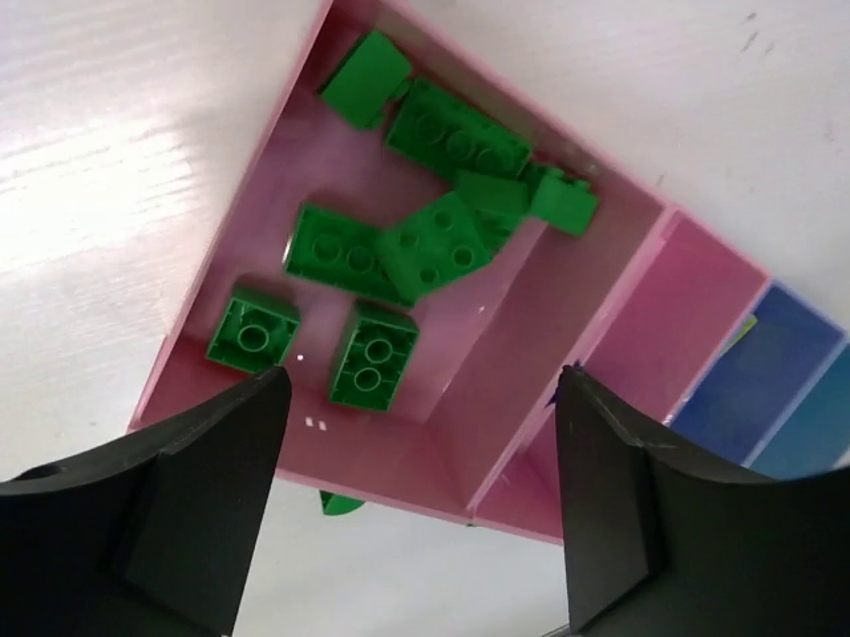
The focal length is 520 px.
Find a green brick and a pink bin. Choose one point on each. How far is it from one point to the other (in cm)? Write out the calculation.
Green brick: at (258, 325), depth ~ 22.4 cm
Pink bin: at (639, 299), depth ~ 29.8 cm
Difference in the image plane ~ 19.5 cm
Depth difference = 29.8 - 22.4 = 7.4 cm
Total distance = sqrt(difference in the image plane**2 + depth difference**2) = sqrt(19.5**2 + 7.4**2) = 20.9 cm
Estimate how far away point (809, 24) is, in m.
0.275
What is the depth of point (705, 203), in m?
0.300
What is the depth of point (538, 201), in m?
0.230
